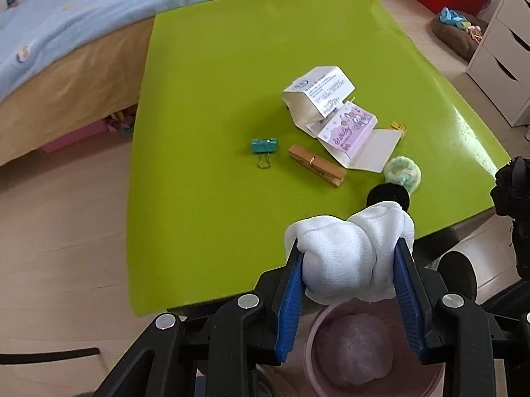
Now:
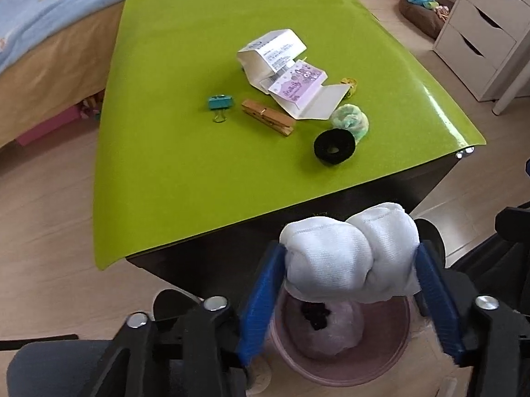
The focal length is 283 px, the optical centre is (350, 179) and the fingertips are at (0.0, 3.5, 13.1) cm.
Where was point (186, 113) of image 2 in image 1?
[227, 155]
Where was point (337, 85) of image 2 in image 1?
[388, 130]
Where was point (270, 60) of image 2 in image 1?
[318, 103]
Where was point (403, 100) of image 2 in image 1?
[453, 148]
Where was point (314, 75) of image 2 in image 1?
[365, 120]
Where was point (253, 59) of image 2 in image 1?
[300, 101]
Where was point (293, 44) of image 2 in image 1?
[342, 84]
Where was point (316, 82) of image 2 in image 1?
[367, 128]
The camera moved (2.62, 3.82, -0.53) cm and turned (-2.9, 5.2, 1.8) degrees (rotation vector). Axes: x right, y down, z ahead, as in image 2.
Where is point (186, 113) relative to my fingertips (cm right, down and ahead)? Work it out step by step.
In image 1: (227, 155)
Lens distortion: too large to triangulate
Depth by eye ≈ 26.1 cm
Right of the camera ≈ -17.7 cm
Down from the camera ≈ -7.1 cm
From the fingertips = (right, down, depth) − fingertips = (-17.7, -7.1, 26.1) − (0.0, 3.5, 13.1) = (-17.7, -10.6, 13.0) cm
Would the fingertips close on that exact spot? no
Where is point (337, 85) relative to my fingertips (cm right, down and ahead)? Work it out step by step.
In image 1: (388, 130)
Lens distortion: too large to triangulate
Depth by eye ≈ 31.0 cm
Right of the camera ≈ -1.4 cm
Down from the camera ≈ -10.7 cm
From the fingertips = (right, down, depth) − fingertips = (-1.4, -10.7, 31.0) − (0.0, 3.5, 13.1) = (-1.4, -14.2, 17.9) cm
Would the fingertips close on that exact spot? no
